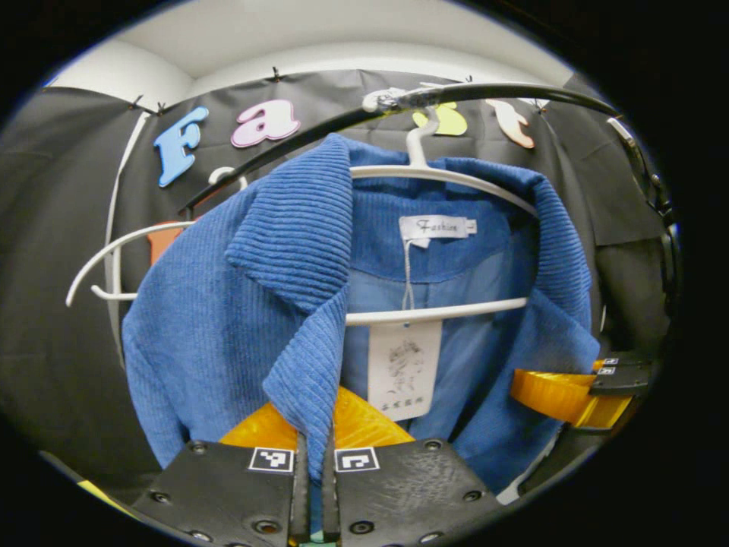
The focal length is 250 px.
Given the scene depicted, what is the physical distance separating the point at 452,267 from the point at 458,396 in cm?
10.6

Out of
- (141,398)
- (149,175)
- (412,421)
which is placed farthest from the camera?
(149,175)

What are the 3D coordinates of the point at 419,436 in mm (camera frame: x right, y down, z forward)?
(48, 133, 137)

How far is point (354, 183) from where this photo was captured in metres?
0.130

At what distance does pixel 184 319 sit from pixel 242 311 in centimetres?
3.4

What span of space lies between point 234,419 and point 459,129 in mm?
841

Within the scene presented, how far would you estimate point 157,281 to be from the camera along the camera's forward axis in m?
0.096

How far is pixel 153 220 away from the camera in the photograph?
1.686 ft

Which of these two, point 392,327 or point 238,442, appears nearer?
point 238,442

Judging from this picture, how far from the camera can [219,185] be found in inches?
10.05

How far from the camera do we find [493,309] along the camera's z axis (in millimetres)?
138

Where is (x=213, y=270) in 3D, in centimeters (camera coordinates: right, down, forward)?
(-7.1, -0.2, 9.9)

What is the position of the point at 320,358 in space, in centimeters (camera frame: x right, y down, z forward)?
(-1.6, 3.8, 8.9)

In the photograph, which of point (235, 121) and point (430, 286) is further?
point (235, 121)

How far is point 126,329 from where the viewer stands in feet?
0.286

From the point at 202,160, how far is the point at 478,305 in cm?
78.3

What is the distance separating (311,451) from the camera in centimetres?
6.3

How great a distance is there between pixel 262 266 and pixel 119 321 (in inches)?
33.25

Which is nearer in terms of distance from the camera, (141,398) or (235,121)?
(141,398)

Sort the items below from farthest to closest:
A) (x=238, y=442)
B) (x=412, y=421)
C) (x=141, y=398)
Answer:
(x=412, y=421) > (x=141, y=398) > (x=238, y=442)

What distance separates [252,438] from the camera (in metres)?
0.065

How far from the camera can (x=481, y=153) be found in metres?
0.581

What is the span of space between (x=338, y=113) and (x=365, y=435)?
0.787m
